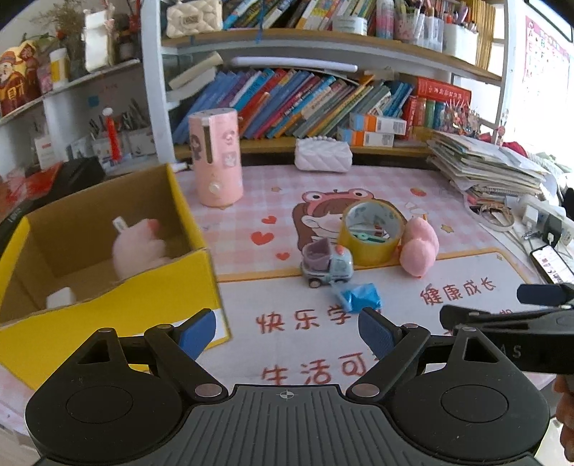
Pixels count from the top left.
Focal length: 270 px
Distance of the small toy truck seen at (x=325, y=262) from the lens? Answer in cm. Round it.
around 29cm

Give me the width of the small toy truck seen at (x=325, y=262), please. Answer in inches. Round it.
around 2in

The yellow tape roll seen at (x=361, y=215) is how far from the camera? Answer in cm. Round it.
around 37cm

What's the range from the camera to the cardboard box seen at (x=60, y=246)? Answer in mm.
around 278mm

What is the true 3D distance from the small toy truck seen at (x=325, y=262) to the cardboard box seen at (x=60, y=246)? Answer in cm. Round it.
around 36cm

